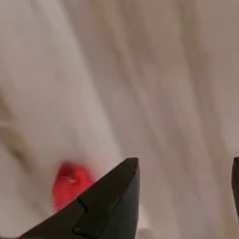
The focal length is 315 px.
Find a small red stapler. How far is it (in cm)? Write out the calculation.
Pixel: (69, 185)
Endpoints: (51, 194), (86, 166)
Apparent size = √((86 − 51)² + (194 − 166)²) = 45 px
Physical size ≈ 2.3 cm
Distance from the camera = focal length × physical size ÷ apparent size = 315 × 2.3 ÷ 45 = 16.1 cm
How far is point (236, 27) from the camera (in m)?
0.137
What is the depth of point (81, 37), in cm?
13.7
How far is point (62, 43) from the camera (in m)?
0.138
